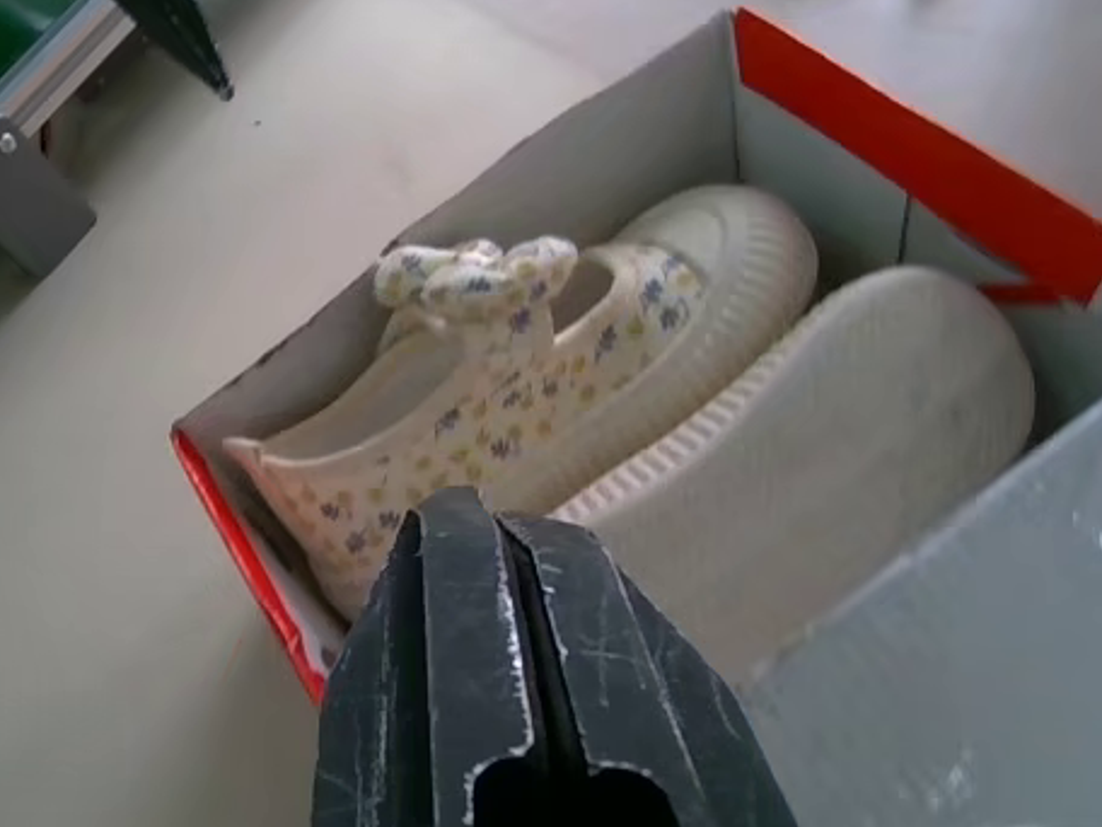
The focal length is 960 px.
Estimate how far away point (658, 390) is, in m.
0.24
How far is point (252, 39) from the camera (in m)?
0.44
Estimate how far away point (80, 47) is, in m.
0.40
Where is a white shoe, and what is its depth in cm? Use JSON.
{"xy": [535, 361], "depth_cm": 24.2}
